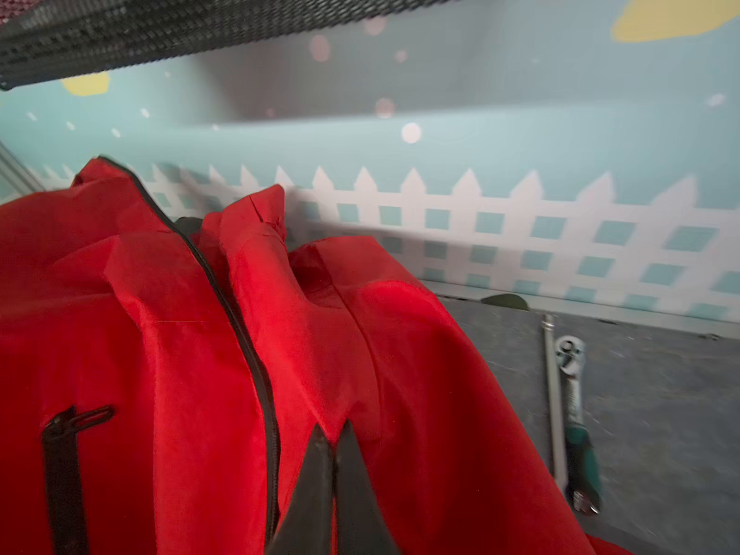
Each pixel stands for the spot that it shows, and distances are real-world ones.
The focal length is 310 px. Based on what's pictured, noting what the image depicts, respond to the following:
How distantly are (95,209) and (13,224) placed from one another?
56mm

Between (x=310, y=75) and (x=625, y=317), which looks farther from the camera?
(x=625, y=317)

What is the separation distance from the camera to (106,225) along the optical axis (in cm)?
25.7

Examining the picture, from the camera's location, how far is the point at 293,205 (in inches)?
17.67

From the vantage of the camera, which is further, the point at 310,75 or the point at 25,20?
the point at 310,75

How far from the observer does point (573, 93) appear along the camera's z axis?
0.280m

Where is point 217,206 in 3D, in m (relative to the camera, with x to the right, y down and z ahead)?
(-0.260, -0.112, 0.496)

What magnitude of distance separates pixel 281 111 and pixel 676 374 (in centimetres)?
49.4

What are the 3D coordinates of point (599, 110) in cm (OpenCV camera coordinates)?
(19.3, -13.3, 28.4)

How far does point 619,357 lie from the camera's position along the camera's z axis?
36.9 cm

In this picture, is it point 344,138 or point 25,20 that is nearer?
point 25,20

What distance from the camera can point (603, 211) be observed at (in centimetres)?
34.7

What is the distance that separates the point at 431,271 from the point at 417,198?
12.0 cm

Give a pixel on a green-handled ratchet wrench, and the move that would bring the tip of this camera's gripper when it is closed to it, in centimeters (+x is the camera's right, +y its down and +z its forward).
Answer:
(570, 412), offset (20.4, 7.4, 23.5)

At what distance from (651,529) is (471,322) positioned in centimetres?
21.2

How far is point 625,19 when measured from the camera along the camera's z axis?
241 mm

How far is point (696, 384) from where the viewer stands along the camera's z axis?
0.347m

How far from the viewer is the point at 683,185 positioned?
0.312m
